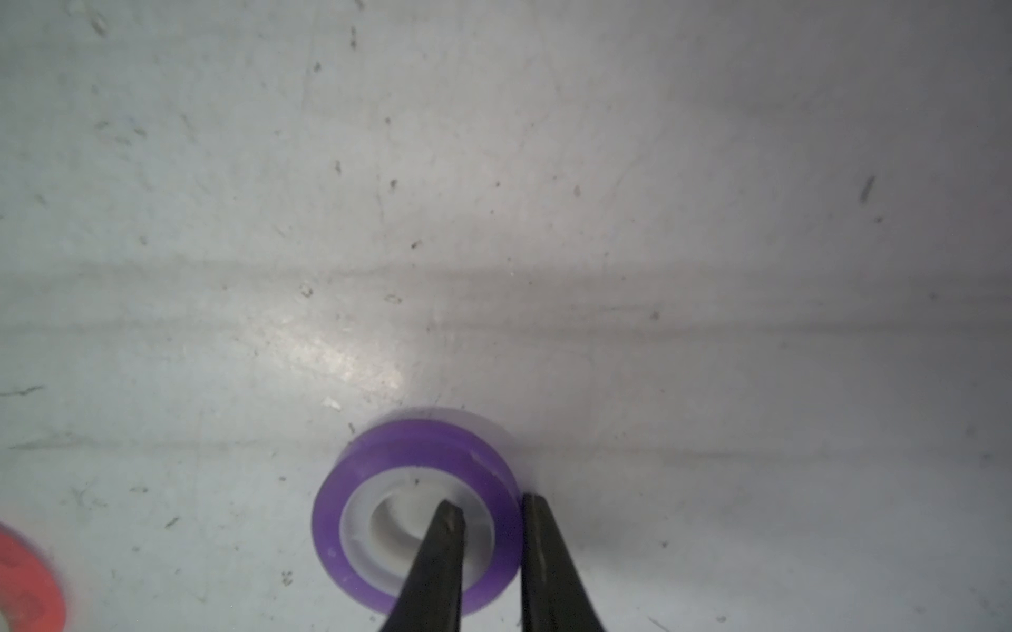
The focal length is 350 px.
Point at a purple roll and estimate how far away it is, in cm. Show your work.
Location: (412, 462)
Edge pixels: (312, 516), (520, 516)
Apparent size = 520 - 312 = 208 px
Physical size ≈ 5.0 cm
Depth = focal length * physical size / apparent size = 350 * 5.0 / 208 = 8.4 cm
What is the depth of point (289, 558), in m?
0.10
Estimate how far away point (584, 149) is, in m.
0.07
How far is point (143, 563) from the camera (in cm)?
10.4
